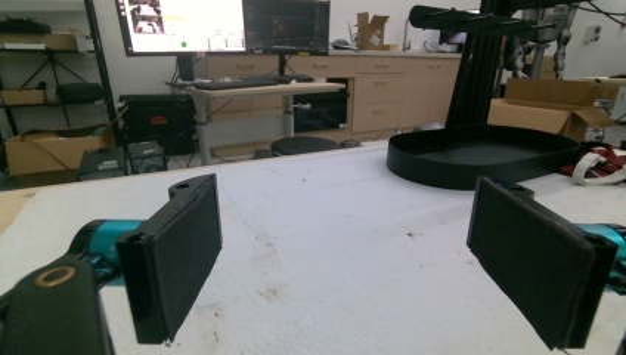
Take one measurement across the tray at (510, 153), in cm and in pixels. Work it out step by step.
Physical size ~ 24.6 cm
Edge pixels: (387, 157), (575, 157)
Size in the image = 575 - 387 = 188 px
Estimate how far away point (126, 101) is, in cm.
244.7
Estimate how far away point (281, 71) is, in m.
2.20
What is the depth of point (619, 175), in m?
0.39
